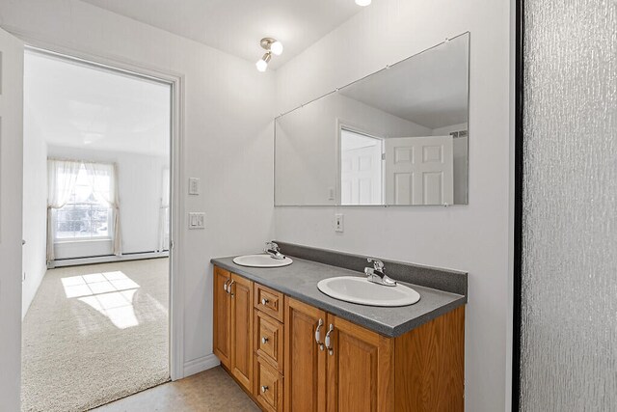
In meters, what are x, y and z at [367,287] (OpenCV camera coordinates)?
(0.31, 0.43, 1.56)

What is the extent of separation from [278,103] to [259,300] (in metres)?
1.68

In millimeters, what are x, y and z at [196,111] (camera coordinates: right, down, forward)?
(-819, -689, 2156)

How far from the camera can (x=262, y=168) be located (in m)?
2.53

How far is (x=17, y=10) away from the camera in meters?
1.56

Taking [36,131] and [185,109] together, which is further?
[36,131]

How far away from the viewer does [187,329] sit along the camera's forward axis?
83.5 inches

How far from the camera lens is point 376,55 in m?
1.76

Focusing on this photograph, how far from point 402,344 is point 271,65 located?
2320 millimetres

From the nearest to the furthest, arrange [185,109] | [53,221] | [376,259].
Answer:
1. [376,259]
2. [185,109]
3. [53,221]

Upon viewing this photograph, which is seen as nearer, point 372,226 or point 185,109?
point 372,226

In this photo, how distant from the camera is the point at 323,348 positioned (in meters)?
1.26

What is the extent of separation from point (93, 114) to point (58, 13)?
8.61ft

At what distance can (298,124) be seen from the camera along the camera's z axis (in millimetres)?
2342

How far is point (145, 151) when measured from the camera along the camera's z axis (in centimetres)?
632

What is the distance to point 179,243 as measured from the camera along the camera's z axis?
2078 millimetres

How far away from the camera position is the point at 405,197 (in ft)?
5.25

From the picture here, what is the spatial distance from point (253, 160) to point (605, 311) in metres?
2.26

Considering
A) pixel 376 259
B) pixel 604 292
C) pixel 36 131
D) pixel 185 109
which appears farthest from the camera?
pixel 36 131

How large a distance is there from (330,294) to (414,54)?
132 centimetres

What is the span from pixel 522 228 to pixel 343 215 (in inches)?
54.0

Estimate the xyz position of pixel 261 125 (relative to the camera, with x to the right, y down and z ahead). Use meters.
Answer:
(-0.40, -0.68, 2.52)
